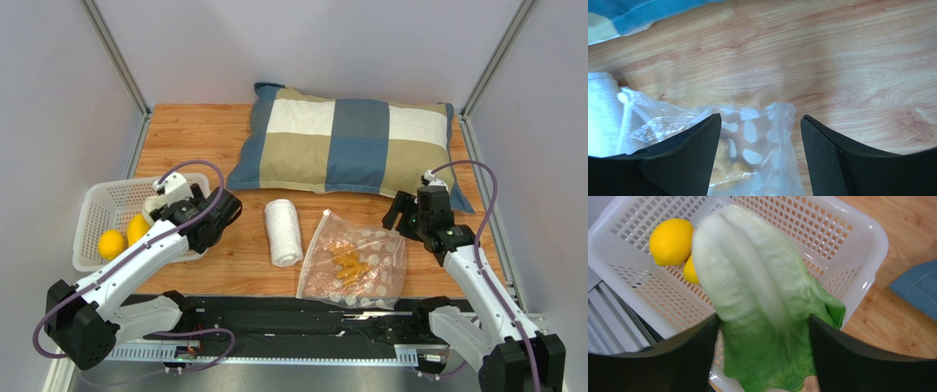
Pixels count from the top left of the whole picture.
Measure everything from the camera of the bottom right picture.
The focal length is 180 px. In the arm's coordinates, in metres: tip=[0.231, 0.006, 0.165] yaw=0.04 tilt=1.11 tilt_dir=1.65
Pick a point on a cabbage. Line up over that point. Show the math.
Cabbage: pixel (760, 302)
Going straight down, the gripper lands at: (764, 317)
Error right in the picture ≈ -0.002 m
Error up in the picture ≈ 0.009 m
Picture right, in the arm's axes = (cos(yaw), sin(yaw)) = (cos(0.04), sin(0.04)) = (0.999, 0.040)
Picture up, in the arm's axes = (-sin(yaw), cos(yaw)) = (-0.040, 0.999)
Move = error right × picture right + error up × picture up = -0.002 × (0.999, 0.040) + 0.009 × (-0.040, 0.999) = (-0.002, 0.009) m
Target = tip + move = (0.231, 0.006) + (-0.002, 0.009) = (0.229, 0.015) m
Distance to move = √((-0.002)² + 0.009²) = 0.009 m
Lined up already (within 0.02 m)? 0.009 < 0.02, so yes
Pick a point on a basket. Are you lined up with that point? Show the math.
Basket: pixel (850, 240)
Going straight down, the gripper lands at: (764, 317)
Error right in the picture ≈ 0.105 m
Error up in the picture ≈ 0.107 m
Picture right, in the arm's axes = (cos(yaw), sin(yaw)) = (cos(0.04), sin(0.04)) = (0.999, 0.040)
Picture up, in the arm's axes = (-sin(yaw), cos(yaw)) = (-0.040, 0.999)
Move = error right × picture right + error up × picture up = 0.105 × (0.999, 0.040) + 0.107 × (-0.040, 0.999) = (0.101, 0.111) m
Target = tip + move = (0.231, 0.006) + (0.101, 0.111) = (0.332, 0.117) m
Distance to move = √(0.101² + 0.111²) = 0.150 m
Lined up (within 0.02 m)? 0.150 ≥ 0.02, so no
